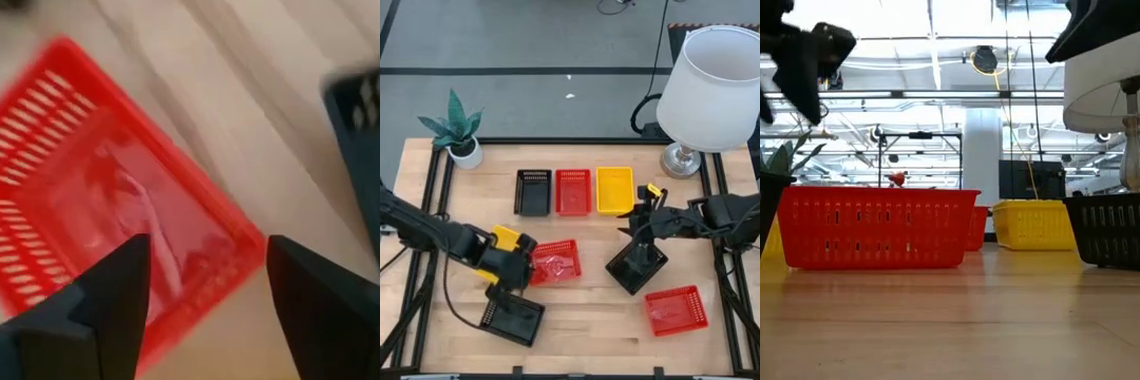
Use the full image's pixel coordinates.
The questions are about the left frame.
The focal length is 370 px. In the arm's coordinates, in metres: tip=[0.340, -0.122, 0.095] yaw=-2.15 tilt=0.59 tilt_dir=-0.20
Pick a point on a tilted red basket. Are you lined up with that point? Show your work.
Tilted red basket: pixel (93, 211)
Spot straight below the gripper: (236, 259)
Error right in the picture ≈ -0.086 m
Error up in the picture ≈ 0.029 m
Picture right, in the arm's axes = (cos(yaw), sin(yaw)) = (cos(-2.15), sin(-2.15)) = (-0.547, -0.837)
Picture up, in the arm's axes = (-sin(yaw), cos(yaw)) = (0.837, -0.547)
Move = error right × picture right + error up × picture up = -0.086 × (-0.547, -0.837) + 0.029 × (0.837, -0.547) = (0.071, 0.056) m
Target = tip + move = (0.340, -0.122) + (0.071, 0.056) = (0.411, -0.066) m
Length of the move = √(0.071² + 0.056²) = 0.090 m
Lined up (within 0.02 m)? 0.090 ≥ 0.02, so no
